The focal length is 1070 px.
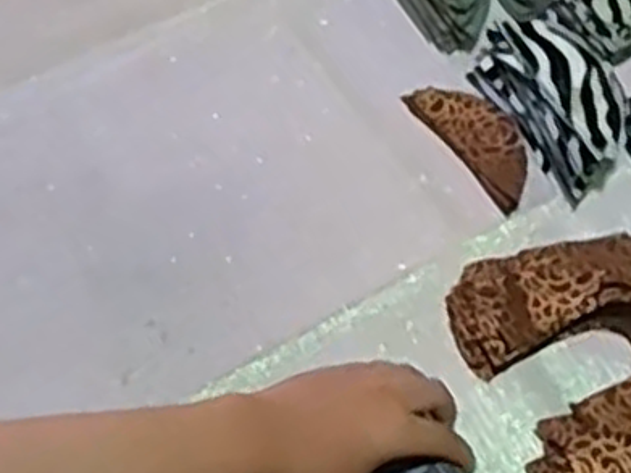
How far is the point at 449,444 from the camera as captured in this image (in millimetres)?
602

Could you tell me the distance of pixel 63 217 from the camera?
0.737m

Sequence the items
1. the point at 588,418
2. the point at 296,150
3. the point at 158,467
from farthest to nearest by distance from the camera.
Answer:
the point at 296,150, the point at 588,418, the point at 158,467

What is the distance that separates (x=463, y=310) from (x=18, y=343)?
0.286 m

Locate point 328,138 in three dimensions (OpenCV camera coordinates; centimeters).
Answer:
(0.9, -6.9, 75.1)

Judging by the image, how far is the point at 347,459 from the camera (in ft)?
1.838

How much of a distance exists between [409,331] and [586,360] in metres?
0.112

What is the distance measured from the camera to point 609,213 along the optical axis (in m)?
0.719

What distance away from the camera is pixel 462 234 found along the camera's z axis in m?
0.712

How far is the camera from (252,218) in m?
0.730

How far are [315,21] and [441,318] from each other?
0.855ft

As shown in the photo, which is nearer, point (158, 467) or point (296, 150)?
point (158, 467)

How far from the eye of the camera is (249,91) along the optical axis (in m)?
0.775

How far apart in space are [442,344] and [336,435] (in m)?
0.142

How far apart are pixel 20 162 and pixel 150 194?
0.100 metres

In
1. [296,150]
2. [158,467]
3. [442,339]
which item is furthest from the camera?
[296,150]

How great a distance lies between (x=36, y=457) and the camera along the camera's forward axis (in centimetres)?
46.3

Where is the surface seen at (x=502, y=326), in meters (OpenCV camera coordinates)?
(0.113, 0.055, 0.643)

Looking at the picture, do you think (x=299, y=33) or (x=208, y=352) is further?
(x=299, y=33)

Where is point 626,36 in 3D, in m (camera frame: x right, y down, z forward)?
(0.215, -0.138, 0.732)

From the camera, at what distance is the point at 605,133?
67.3cm

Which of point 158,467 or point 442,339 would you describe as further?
point 442,339

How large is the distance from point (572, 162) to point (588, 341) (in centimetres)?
11.6
